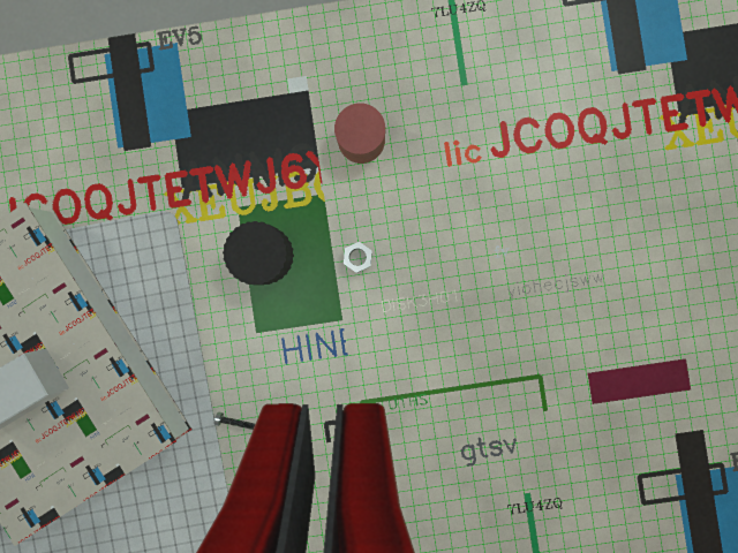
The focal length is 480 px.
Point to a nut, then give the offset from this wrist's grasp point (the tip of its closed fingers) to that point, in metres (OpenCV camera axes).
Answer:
(351,250), offset (-0.004, -0.051, 0.243)

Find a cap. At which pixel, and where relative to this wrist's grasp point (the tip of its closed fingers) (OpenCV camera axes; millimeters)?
[257,254], offset (-67, -48, 228)

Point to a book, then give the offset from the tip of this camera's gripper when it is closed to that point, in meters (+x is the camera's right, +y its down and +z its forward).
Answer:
[12, 316], offset (-0.234, -0.006, 0.231)

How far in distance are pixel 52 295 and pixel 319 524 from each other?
0.809 ft

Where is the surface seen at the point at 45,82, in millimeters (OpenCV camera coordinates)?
(-240, -144, 356)

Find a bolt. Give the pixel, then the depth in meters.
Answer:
[232, 422], 0.343 meters

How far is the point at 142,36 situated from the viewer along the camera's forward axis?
355mm

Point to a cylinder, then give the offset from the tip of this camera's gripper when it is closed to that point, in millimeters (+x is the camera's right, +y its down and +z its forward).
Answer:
(360, 133), offset (3, -130, 228)

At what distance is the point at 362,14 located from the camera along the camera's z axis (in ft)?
1.150

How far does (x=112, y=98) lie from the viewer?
1.164 feet

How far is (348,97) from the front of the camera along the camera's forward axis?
0.350m

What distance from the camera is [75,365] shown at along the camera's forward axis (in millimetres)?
325

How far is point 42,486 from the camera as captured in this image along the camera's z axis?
1.064ft

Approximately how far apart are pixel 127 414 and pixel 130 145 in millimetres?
193

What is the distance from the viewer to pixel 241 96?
35.2 cm

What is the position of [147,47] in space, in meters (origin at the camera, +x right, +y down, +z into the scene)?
(-0.164, -0.170, 0.354)

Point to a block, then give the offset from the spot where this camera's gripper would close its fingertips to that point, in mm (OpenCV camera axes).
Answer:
(9, 392), offset (-218, 40, 208)

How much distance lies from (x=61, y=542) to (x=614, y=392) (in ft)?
1.369

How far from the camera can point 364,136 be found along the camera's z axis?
0.323 meters

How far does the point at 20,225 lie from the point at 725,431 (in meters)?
0.516
